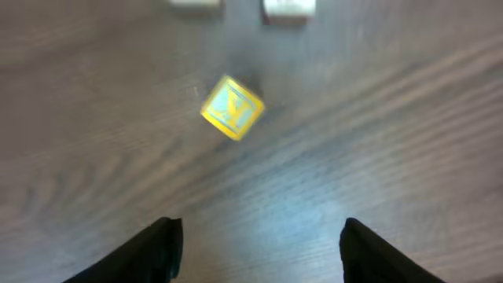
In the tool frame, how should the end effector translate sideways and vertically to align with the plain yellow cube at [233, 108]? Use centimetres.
left by 1.1, up by 2.2
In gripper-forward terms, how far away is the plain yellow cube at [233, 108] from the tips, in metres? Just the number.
0.080
